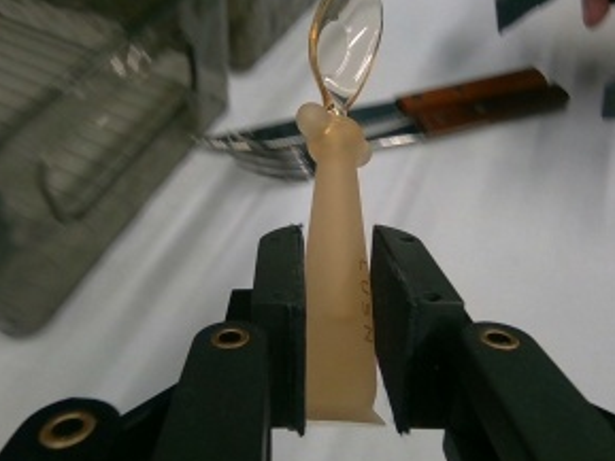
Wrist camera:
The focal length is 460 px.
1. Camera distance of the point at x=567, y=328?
Close to 19.0 cm.
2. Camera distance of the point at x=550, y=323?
Close to 19.1 cm.
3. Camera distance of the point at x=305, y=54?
Close to 27.8 cm.
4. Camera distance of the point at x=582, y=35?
Close to 32.0 cm.
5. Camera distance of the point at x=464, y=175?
Close to 23.3 cm.
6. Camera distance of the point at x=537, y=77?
Close to 26.8 cm.
